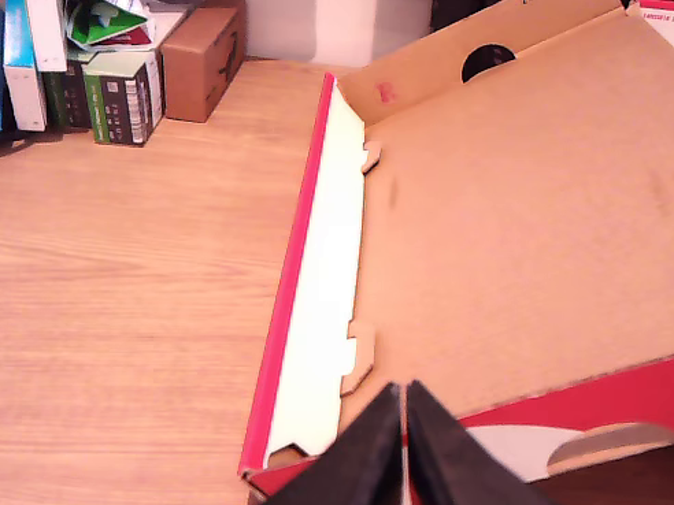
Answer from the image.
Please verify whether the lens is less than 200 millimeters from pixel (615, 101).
nope
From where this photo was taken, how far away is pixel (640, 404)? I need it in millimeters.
175 millimeters
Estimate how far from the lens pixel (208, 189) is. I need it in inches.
16.2 inches
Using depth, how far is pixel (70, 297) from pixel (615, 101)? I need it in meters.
0.297 meters
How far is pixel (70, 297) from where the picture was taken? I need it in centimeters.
32.0 centimeters
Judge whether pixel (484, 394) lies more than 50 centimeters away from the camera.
nope
